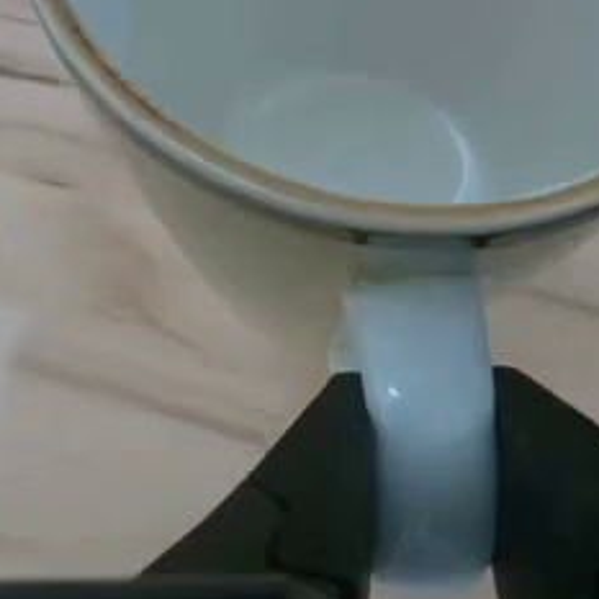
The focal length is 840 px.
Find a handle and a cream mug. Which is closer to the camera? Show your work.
Handle: pixel (415, 314), depth ≈ 9.4 cm
Cream mug: pixel (420, 6), depth ≈ 14.7 cm
Compare the depths: 9.4 < 14.7
Closer to the camera: handle
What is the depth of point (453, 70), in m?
0.15
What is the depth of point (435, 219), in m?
0.09
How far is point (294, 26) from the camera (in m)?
0.15
